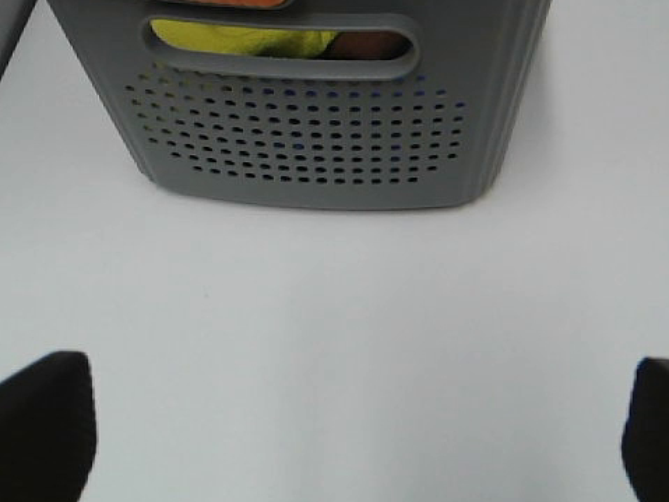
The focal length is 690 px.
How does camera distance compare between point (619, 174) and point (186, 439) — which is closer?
point (186, 439)

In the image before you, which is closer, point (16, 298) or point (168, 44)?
point (168, 44)

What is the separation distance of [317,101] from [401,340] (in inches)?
5.63

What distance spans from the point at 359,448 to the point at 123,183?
253mm

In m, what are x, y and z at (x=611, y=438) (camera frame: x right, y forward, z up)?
(0.141, 0.351, -0.095)

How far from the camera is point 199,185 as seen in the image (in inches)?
17.92

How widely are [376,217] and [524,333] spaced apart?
0.404 feet

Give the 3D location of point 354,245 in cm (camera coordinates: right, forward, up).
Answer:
(1.3, 44.2, 0.4)

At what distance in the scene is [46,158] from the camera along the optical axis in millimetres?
509

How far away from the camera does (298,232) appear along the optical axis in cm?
45.2

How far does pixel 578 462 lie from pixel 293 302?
0.180 m

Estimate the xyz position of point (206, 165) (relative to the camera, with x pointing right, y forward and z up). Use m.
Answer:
(-0.080, 0.434, 0.053)

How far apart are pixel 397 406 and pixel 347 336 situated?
0.052 metres

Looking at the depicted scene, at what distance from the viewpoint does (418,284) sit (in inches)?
16.52

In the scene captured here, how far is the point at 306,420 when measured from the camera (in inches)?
14.66

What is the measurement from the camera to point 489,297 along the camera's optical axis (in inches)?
16.12

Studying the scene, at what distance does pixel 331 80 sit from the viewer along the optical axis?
1.151 feet

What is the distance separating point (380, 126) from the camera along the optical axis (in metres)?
0.379

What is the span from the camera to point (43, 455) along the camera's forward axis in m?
0.106

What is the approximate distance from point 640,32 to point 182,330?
42.1 centimetres
